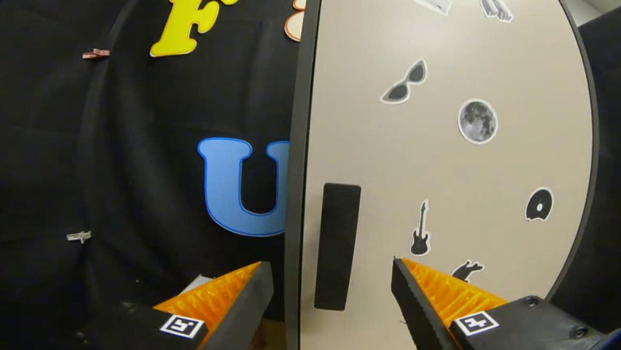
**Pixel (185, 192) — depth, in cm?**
About 72.6cm.

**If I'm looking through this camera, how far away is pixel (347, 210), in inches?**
About 8.9in.

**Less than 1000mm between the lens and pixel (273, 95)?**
Yes.

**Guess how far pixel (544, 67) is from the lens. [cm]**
About 17.9cm.

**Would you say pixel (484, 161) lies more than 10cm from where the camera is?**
Yes.

